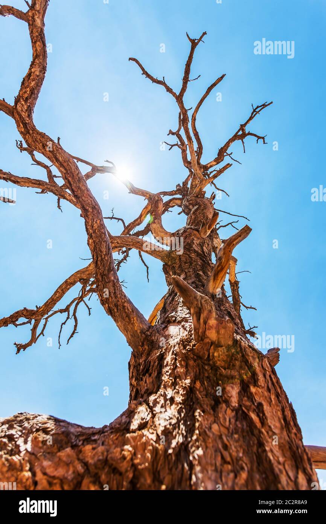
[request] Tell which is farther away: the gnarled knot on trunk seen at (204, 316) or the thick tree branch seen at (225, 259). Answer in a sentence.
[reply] As for the gnarled knot on trunk seen at (204, 316) and the thick tree branch seen at (225, 259), the farther away is the thick tree branch.
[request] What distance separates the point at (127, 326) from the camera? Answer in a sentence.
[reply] The camera sees the point at (127, 326) at a depth of 1.70 m.
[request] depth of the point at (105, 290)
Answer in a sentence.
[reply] Measured from the camera, the point at (105, 290) is 1.70 m away.
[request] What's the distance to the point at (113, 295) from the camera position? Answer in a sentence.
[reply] Seen from the camera, the point at (113, 295) lies at a depth of 1.70 m.
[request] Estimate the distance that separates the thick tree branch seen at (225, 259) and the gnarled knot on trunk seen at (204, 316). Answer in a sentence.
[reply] The actual distance between the thick tree branch seen at (225, 259) and the gnarled knot on trunk seen at (204, 316) is close to 0.41 m.
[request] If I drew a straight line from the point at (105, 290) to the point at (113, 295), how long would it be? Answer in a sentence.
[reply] The point at (105, 290) and the point at (113, 295) sit about 0.05 m from each other.
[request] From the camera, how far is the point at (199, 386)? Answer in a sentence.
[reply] The distance from the camera to the point at (199, 386) comes out to 1.30 m.
